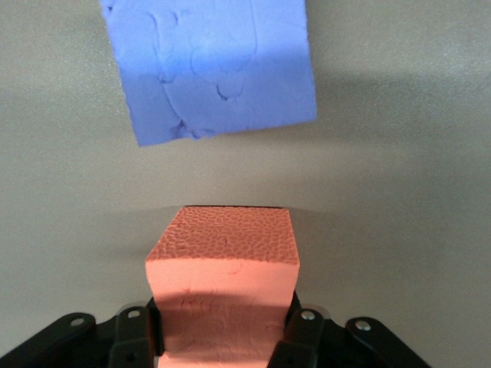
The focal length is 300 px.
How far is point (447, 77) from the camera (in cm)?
14.4
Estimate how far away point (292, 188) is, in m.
0.16
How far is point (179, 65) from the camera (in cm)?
9.1
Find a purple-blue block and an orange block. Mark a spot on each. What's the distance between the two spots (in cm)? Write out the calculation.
Purple-blue block: pixel (210, 68), depth ≈ 9.1 cm
Orange block: pixel (222, 264), depth ≈ 10.7 cm
Difference across the image ≈ 6.5 cm
Depth difference = 10.7 - 9.1 = 1.6 cm
Distance = sqrt(difference across the image^2 + depth difference^2) = sqrt(6.5^2 + 1.6^2) = 6.7 cm
